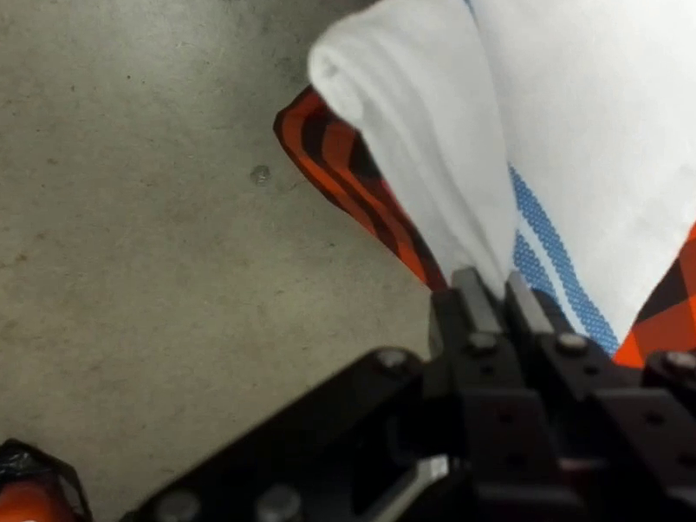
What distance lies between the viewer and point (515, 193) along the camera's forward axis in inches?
6.72

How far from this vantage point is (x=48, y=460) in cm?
131.7

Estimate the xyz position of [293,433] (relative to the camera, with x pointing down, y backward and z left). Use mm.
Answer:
(27, -102, 9)

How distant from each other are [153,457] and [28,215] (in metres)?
0.57

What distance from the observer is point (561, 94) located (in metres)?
0.17

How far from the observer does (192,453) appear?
1.37 meters

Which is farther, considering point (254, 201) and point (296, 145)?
point (254, 201)

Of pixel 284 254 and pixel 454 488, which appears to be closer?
pixel 454 488

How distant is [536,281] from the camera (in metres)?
0.17

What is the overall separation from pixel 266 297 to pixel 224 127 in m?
0.34

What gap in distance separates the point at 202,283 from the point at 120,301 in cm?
15.5

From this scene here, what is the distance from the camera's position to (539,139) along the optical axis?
17.0cm

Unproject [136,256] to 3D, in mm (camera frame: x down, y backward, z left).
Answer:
(-9, -1158, 380)

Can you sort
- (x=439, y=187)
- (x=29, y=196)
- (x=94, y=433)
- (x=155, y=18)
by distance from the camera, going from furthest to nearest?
(x=94, y=433) > (x=29, y=196) > (x=155, y=18) > (x=439, y=187)

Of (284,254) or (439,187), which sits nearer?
(439,187)

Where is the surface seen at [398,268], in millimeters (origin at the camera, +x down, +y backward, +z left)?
(14, -1225, -98)

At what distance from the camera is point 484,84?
6.44 inches

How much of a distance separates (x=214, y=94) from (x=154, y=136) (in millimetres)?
124

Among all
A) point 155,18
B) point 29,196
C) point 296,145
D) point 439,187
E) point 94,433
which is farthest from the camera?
point 94,433

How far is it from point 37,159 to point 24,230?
13.4cm

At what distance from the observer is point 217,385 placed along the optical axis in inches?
51.14

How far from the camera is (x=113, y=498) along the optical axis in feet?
4.60

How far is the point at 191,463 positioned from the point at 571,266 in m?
1.34
